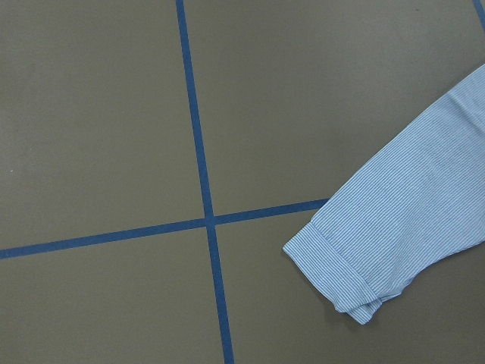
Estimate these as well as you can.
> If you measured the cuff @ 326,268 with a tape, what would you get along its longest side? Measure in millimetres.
115 millimetres
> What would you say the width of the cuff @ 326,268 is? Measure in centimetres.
4.3 centimetres
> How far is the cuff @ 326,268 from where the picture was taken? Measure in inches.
15.2 inches
